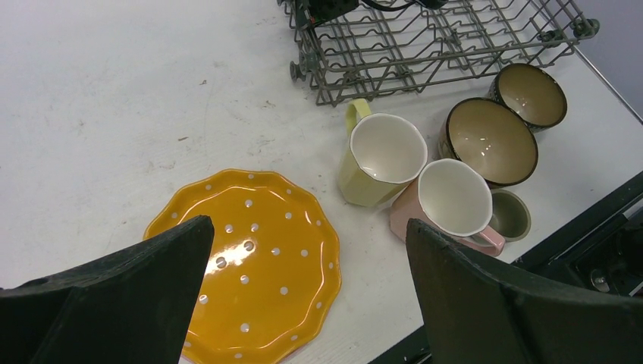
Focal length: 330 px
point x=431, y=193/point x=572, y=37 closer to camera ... point x=431, y=193
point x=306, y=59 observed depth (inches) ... 17
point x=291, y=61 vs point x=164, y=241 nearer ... point x=164, y=241
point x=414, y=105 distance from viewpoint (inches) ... 20
